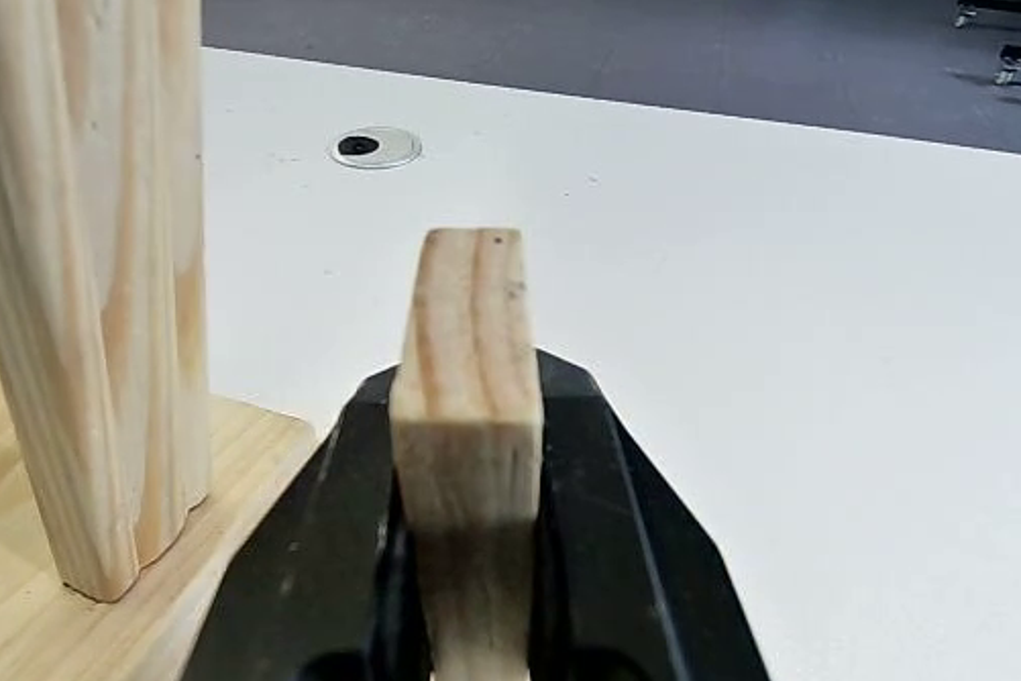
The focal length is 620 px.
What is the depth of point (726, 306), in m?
0.252
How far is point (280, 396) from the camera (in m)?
0.219
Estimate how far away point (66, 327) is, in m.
0.092
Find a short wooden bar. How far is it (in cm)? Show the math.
Position in the image: (469, 374)
Opposite edges: (404, 513), (536, 513)
Size in pixels = 536 - 404 = 132 px
Physical size ~ 1.3 cm
Distance = focal length * physical size / size in pixels = 620 * 1.3 / 132 = 6.1 cm
